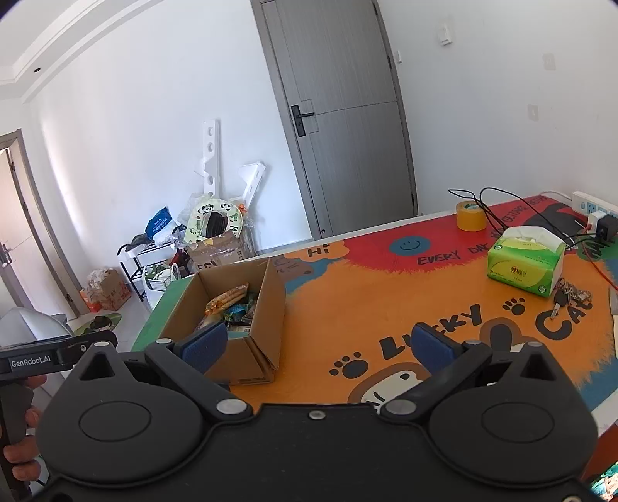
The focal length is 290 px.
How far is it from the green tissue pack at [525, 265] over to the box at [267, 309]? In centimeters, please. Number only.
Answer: 41.9
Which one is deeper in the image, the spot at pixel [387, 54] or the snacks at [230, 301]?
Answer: spot at pixel [387, 54]
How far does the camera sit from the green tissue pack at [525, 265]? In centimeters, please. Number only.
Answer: 38.1
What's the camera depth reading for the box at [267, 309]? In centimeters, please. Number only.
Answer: 41.9
